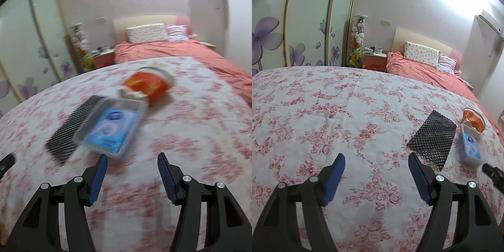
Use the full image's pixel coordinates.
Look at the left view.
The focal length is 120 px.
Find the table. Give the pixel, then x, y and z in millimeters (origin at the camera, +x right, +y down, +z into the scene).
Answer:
(201,126), at (112, 0, 154)

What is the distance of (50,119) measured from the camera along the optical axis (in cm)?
24.6

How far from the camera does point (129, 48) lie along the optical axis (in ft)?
5.03

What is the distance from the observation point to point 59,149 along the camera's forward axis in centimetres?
18.1

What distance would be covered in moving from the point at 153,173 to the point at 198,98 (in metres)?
0.16

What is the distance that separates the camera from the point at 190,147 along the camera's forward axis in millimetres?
137

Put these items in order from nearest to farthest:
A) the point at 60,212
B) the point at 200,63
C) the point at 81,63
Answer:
1. the point at 60,212
2. the point at 200,63
3. the point at 81,63

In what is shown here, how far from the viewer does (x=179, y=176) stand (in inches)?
2.98

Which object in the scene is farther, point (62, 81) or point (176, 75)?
point (62, 81)

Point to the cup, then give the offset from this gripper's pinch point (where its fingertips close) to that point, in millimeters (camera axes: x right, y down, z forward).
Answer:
[149, 87], offset (29, -102, 63)

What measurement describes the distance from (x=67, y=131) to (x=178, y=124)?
0.627 feet

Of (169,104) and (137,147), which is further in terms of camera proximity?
(169,104)

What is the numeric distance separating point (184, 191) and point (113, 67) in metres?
0.40

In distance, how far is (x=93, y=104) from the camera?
0.796 ft

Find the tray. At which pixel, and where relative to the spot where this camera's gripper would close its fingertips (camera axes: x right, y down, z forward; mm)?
(112, 126), offset (-26, -37, 19)

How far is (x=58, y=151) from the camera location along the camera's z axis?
0.583 ft

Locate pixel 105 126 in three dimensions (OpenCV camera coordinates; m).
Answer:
(-0.027, 0.000, 0.151)

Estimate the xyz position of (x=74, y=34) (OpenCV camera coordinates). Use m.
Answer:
(-0.947, -1.605, 1.515)

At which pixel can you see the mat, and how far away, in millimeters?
(71, 132), 201 millimeters

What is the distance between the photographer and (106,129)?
14.7 centimetres

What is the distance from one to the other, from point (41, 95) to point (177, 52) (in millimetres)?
1455
